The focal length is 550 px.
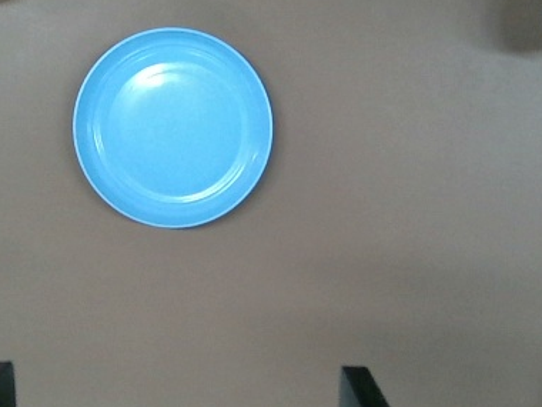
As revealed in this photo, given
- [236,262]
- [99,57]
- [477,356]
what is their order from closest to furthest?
[99,57]
[236,262]
[477,356]

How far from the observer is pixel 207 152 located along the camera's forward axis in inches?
22.11

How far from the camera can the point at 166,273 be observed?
587mm

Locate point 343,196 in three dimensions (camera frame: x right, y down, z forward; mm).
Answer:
(74, -8, 589)

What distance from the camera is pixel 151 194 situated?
56.2 centimetres

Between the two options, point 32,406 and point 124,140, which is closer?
point 124,140

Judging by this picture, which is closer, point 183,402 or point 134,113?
point 134,113

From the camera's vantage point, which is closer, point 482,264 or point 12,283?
point 12,283

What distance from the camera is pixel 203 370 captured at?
0.608 m

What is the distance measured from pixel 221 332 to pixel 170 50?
30.2 centimetres

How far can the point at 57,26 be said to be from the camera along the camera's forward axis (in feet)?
1.758

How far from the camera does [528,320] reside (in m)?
0.629

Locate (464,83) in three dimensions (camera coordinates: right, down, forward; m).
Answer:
(0.197, -0.124, 0.581)

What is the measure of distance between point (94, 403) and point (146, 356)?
0.080 meters

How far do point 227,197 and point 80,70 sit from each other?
0.199 meters

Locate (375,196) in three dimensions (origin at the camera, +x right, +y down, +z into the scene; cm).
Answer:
(10.9, -0.8, 59.2)

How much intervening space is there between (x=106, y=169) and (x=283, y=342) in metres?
0.265

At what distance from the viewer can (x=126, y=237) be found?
57.7cm

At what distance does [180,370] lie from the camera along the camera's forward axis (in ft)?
1.989

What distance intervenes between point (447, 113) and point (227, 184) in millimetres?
238

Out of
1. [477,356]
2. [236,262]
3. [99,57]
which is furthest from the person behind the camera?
[477,356]

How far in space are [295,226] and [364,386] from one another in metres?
0.454

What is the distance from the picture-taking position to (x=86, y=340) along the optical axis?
592 mm
